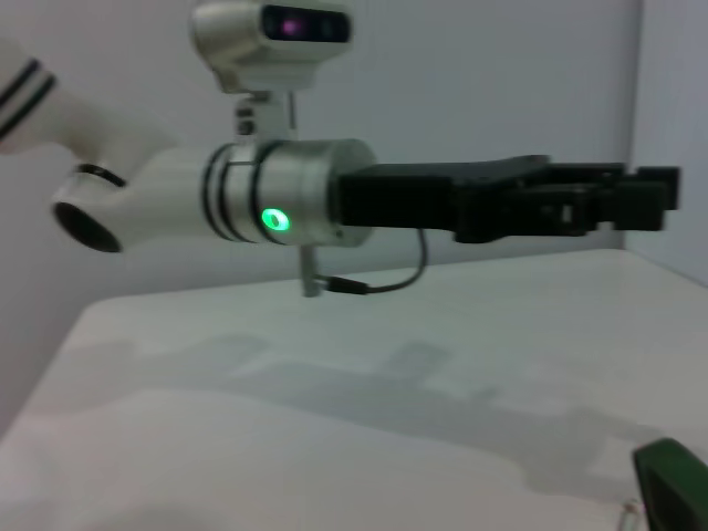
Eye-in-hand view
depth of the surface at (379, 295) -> I'd estimate 0.683 m.
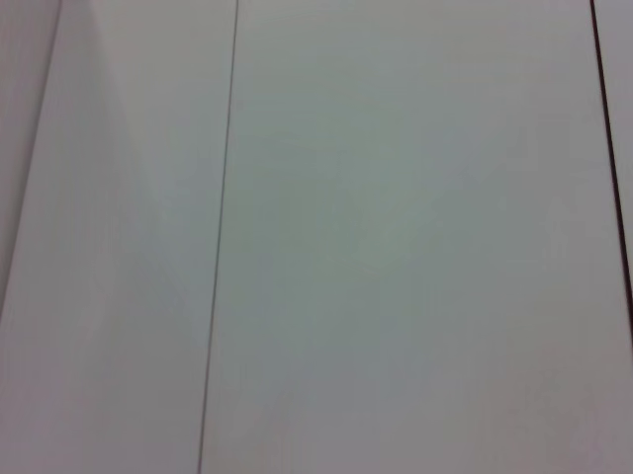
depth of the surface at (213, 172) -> I'd estimate 0.700 m.
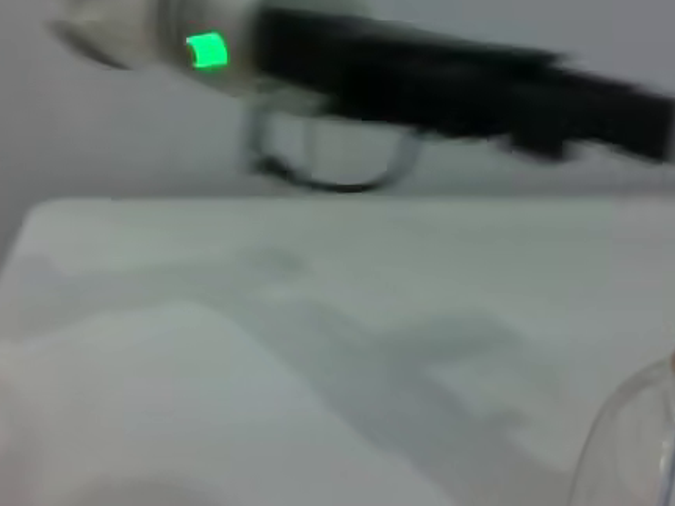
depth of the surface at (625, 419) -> I'd estimate 0.483 m.
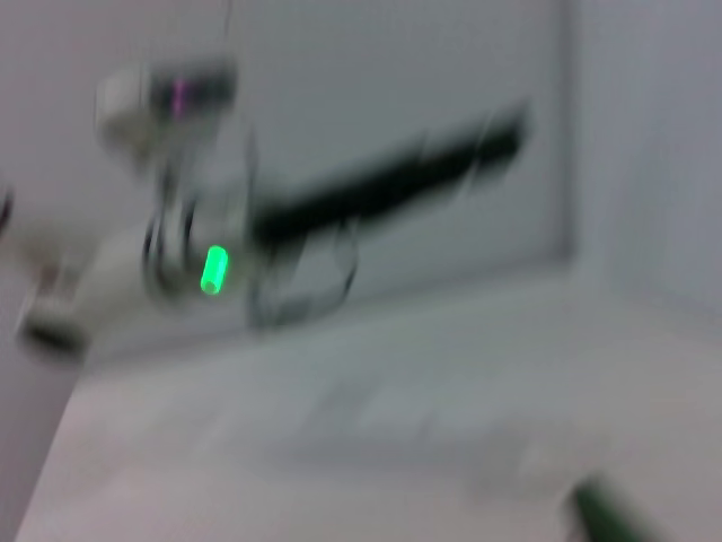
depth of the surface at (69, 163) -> I'd estimate 0.691 m.
